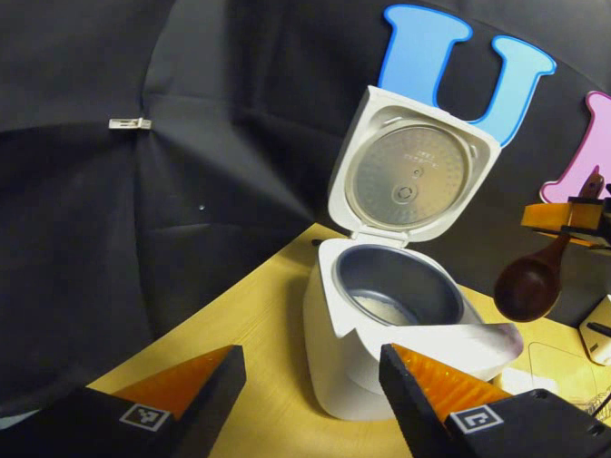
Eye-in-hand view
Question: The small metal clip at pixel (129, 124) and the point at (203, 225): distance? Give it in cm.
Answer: 37.0 centimetres

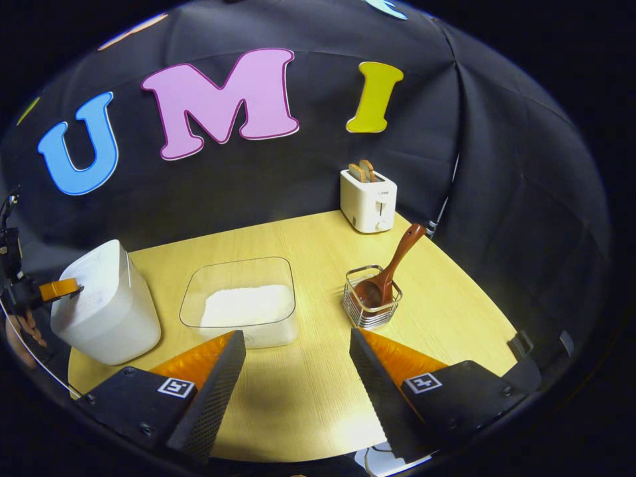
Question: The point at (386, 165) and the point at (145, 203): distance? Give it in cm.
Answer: 82.5 centimetres

